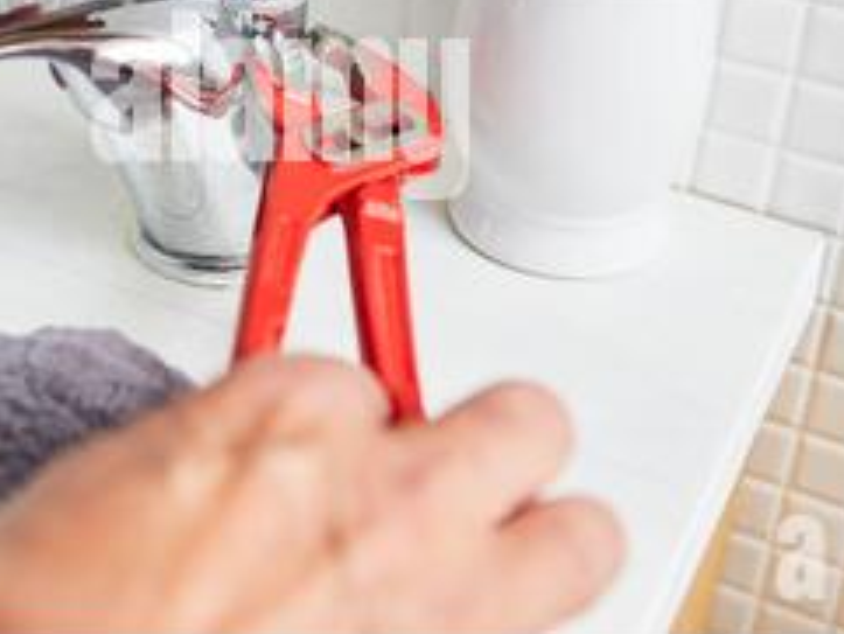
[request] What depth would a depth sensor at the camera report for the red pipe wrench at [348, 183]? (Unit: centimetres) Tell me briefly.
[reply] Looks like 65.0 cm.
